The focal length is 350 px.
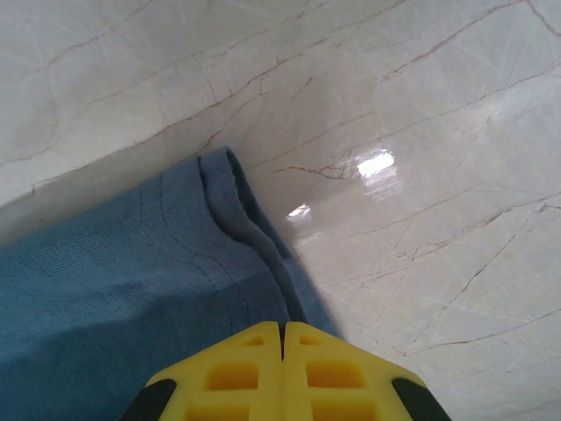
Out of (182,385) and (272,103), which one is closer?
(182,385)

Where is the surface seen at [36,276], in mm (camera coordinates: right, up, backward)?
(-74, -20, -105)

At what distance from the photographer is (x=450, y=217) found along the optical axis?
11.9cm

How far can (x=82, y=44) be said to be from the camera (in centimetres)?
8.3

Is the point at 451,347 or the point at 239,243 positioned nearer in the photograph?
the point at 239,243

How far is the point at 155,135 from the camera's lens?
3.76 inches

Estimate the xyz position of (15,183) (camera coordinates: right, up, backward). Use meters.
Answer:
(-0.076, 0.008, -0.099)

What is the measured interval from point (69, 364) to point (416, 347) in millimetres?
146

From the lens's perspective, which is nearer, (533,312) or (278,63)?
(278,63)

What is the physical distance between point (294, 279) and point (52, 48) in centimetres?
9.8

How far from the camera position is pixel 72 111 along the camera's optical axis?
0.296 ft

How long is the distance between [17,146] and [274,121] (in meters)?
0.071

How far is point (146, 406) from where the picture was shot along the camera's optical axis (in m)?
0.056

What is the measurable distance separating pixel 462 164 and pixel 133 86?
3.92 inches

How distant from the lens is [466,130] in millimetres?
103

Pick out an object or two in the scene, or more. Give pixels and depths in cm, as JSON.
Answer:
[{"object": "doubled hem", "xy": [250, 228], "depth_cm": 10.7}]

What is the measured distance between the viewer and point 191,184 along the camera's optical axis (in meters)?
0.099

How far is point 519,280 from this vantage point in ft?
0.455
